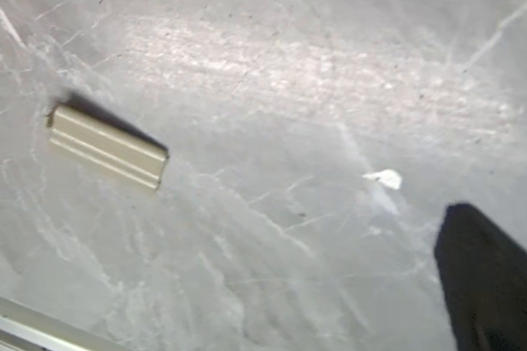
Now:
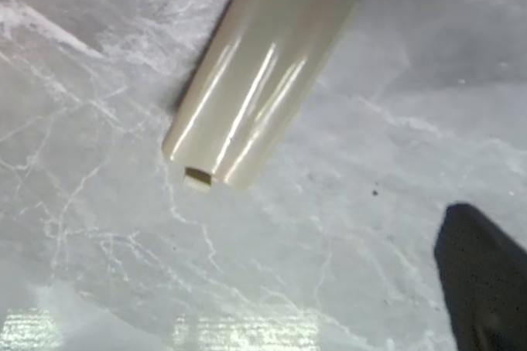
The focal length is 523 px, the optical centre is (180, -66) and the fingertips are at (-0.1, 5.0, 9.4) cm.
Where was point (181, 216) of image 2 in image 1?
[34, 156]
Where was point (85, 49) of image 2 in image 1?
[19, 42]
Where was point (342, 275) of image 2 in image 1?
[105, 225]
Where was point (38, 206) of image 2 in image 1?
out of view
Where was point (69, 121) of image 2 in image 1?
out of view
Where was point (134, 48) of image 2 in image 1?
[41, 50]
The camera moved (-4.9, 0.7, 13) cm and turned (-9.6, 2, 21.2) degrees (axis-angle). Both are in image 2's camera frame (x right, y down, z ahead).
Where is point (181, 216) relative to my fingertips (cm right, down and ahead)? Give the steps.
Same point in image 1: (34, 156)
Lens distortion: small
With the camera's turn undone = (34, 156) rotated by (9.6, -2, -21.2) degrees = (94, 100)
Shift in y = 100 − 216 = -116 px
Pixels from centre = 100 − (-66) = 166 px
Depth = (focal length × move down − pixels from centre × move ahead) ÷ shift = (523 × 0.7 − 166 × 13) ÷ (-116) = (366.1 − 2158) ÷ (-116) = -1791.9 ÷ (-116) = 15.4 cm
Right of the camera ≈ 0.0 cm
Down from the camera ≈ 7.8 cm
From the fingertips = (right, down, depth) − fingertips = (0.0, 7.8, 15.4) − (-0.1, 5.0, 9.4) = (0.1, 2.8, 6.0) cm
Between the fingers? no
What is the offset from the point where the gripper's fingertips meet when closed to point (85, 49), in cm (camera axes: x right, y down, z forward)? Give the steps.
Same point in image 1: (19, 42)
Lens distortion: small, but non-square pixels can throw off triangulation
Depth by eye ≈ 13.2 cm
Right of the camera ≈ -2.4 cm
Down from the camera ≈ 2.7 cm
From the fingertips = (right, down, depth) − fingertips = (-2.4, 2.7, 13.2) − (-0.1, 5.0, 9.4) = (-2.3, -2.3, 3.8) cm
Between the fingers? no
